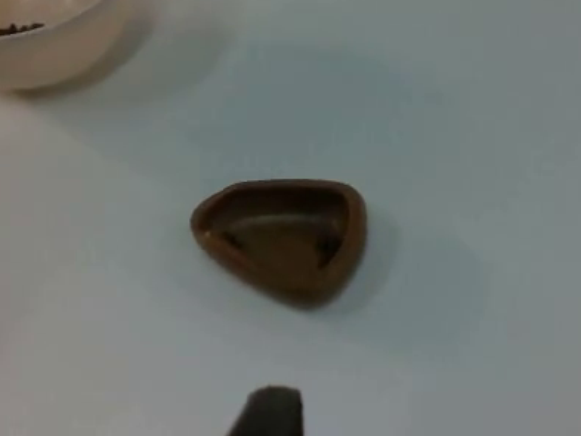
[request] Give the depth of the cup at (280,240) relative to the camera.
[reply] 488mm
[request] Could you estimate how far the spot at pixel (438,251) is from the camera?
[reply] 478mm
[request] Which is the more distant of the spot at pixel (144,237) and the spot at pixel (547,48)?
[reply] The spot at pixel (547,48)
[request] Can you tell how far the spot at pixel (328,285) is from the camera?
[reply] 449mm
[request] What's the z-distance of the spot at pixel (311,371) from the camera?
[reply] 438mm
